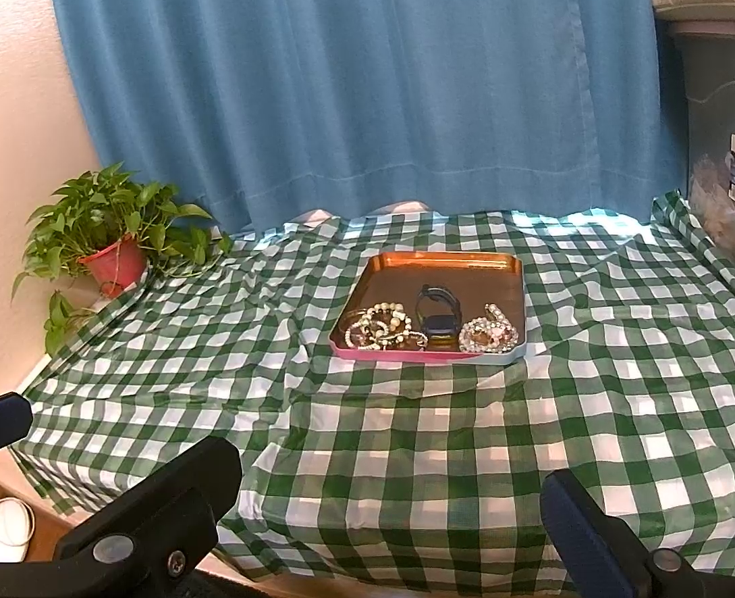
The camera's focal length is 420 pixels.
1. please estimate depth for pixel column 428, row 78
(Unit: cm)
65.7 cm
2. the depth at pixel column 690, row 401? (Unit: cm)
34.9 cm
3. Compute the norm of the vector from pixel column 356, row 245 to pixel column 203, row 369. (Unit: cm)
36.5 cm
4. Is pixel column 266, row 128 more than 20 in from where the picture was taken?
yep
